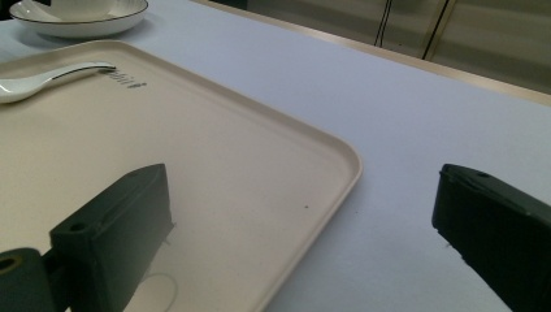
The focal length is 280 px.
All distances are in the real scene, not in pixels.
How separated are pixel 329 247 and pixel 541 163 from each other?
0.22 meters

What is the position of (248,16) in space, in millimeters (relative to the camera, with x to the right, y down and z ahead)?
(-52, -290, 579)

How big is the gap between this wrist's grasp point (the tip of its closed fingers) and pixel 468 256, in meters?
0.06

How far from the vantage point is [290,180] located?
212mm

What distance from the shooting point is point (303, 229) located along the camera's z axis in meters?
0.18

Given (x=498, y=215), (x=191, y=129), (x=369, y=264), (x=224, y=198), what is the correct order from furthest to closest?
(x=191, y=129) > (x=224, y=198) > (x=369, y=264) > (x=498, y=215)

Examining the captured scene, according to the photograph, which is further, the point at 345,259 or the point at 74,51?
the point at 74,51

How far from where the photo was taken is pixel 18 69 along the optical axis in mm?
307

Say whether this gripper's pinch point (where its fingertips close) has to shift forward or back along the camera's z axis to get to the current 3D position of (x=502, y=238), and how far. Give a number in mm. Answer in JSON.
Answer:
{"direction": "back", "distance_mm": 48}

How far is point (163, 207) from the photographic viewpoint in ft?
0.28

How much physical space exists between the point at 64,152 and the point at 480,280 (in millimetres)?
301

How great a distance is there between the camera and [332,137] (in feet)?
0.78

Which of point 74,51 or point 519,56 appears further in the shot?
point 519,56

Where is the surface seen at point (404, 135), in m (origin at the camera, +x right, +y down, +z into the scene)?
(0.123, -0.020, 0.264)

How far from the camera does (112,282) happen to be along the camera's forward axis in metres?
0.06

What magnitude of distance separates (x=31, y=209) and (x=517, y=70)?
150.7 centimetres

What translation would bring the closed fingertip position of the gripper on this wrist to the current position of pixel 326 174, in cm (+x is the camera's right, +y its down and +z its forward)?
(3.1, 0.6, 10.5)

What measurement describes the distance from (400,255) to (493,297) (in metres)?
0.05

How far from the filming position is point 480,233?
6.9 centimetres

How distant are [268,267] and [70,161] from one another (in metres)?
0.17

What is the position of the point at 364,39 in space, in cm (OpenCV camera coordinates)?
(43.7, -56.8, 136.0)

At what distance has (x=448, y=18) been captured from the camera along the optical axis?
1.17 metres

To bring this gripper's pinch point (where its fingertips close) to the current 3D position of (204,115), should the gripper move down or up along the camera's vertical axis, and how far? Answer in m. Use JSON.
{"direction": "up", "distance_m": 0.048}

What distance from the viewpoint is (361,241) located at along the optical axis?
0.18 meters

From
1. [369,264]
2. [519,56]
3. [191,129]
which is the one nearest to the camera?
[369,264]

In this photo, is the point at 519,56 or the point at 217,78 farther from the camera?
the point at 519,56

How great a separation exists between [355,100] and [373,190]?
13.0cm
